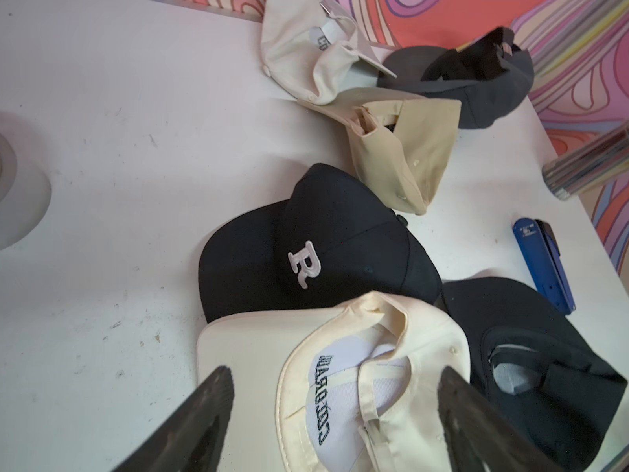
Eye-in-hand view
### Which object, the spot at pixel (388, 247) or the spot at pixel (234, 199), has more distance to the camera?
The spot at pixel (234, 199)

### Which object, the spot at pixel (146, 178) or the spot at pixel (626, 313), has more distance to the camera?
The spot at pixel (626, 313)

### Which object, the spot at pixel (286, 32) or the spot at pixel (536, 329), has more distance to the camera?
The spot at pixel (286, 32)

